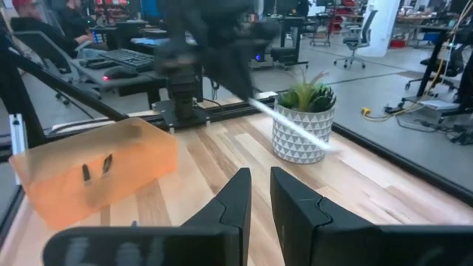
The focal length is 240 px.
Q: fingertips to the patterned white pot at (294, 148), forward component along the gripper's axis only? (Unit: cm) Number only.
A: 38.1
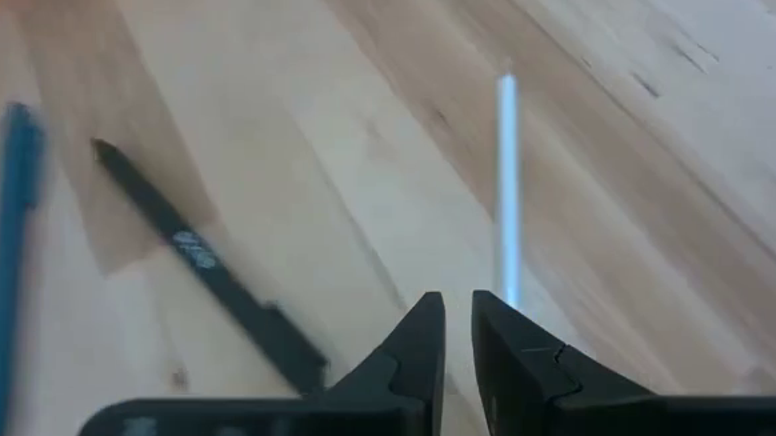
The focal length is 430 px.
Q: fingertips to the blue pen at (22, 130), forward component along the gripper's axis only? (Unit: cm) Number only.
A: 8.7
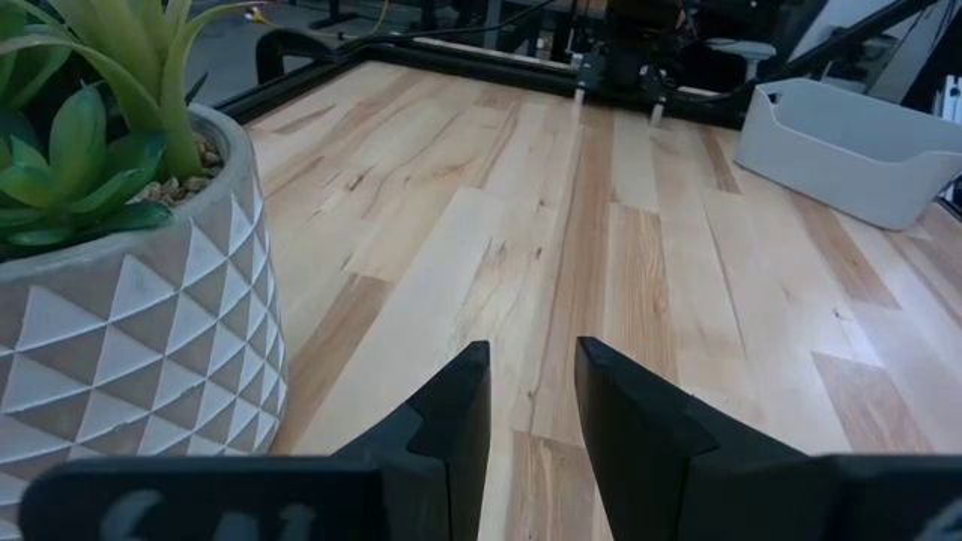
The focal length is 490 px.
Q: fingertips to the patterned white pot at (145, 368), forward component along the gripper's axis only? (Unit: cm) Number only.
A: 1.8
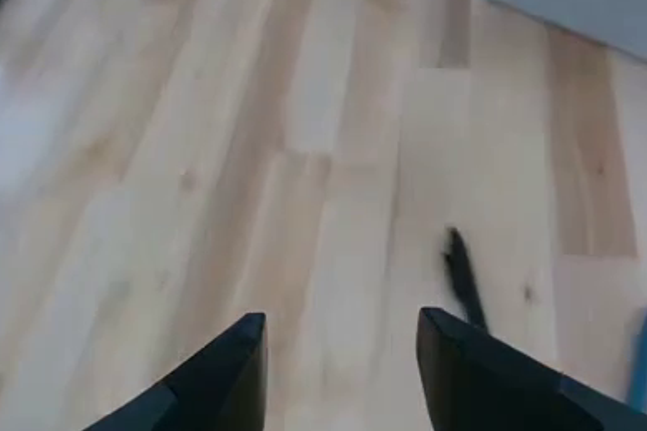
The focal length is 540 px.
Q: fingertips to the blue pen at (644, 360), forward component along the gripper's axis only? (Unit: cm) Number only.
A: 12.5
